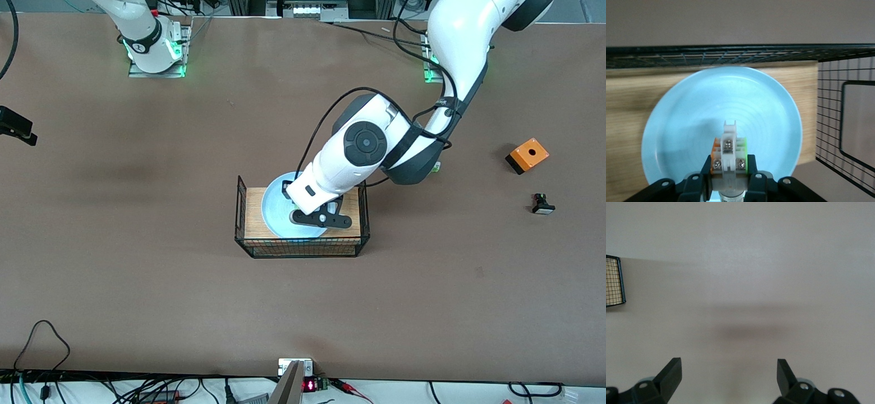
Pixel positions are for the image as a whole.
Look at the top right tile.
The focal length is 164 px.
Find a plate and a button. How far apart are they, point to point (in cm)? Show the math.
Plate: pixel (710, 109), depth ≈ 20.3 cm
Button: pixel (729, 148), depth ≈ 12.5 cm
Offset in the image plane ≈ 3.9 cm
Depth offset = 20.3 - 12.5 = 7.8 cm
Distance = √(offset in the image plane² + depth offset²) = √(3.9² + 7.8²) = 8.7 cm
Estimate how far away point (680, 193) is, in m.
0.107
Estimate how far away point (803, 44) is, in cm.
12.2
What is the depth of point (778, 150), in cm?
24.1
